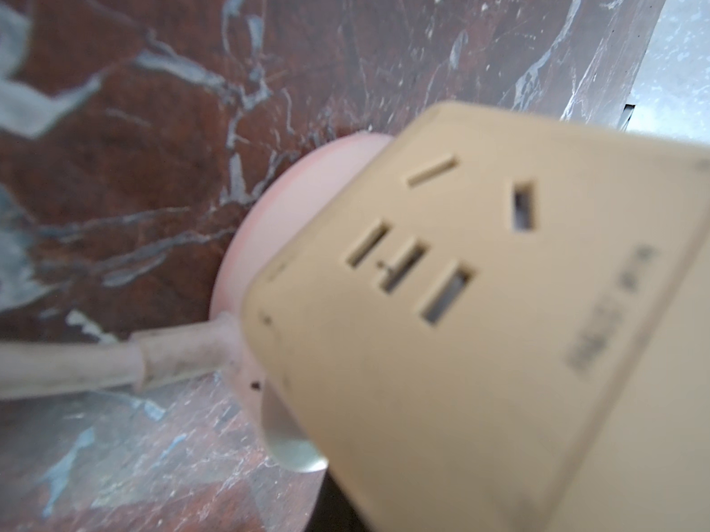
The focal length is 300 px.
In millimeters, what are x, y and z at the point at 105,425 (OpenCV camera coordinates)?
(-58, 35, 72)

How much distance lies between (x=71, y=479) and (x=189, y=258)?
0.056 meters

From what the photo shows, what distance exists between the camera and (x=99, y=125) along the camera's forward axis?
5.1 centimetres

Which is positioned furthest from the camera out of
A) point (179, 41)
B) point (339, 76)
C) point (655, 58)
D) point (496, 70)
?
point (655, 58)

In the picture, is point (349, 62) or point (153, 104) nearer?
point (153, 104)

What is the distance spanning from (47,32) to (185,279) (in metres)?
0.044

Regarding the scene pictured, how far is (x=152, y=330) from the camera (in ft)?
0.232

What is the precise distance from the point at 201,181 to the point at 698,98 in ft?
2.115

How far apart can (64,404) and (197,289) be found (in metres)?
0.033

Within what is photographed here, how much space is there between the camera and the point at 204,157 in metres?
0.064

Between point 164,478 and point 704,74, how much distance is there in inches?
26.34

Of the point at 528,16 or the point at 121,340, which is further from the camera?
the point at 528,16

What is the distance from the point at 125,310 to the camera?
2.56 inches

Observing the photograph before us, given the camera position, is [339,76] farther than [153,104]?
Yes

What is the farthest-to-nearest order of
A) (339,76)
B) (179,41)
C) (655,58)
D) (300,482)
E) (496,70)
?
(655,58) > (300,482) > (496,70) > (339,76) > (179,41)

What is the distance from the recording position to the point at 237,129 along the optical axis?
0.066 metres

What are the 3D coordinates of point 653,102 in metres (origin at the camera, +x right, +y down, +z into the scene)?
(0.450, -0.231, 0.441)

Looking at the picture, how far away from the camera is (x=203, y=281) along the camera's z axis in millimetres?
75

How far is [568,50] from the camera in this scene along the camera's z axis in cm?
18.2

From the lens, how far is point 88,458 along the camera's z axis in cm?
7.2

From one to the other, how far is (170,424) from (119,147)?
0.227 ft

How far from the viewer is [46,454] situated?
6.6cm

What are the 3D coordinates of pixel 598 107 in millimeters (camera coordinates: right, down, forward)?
(248, -151, 299)
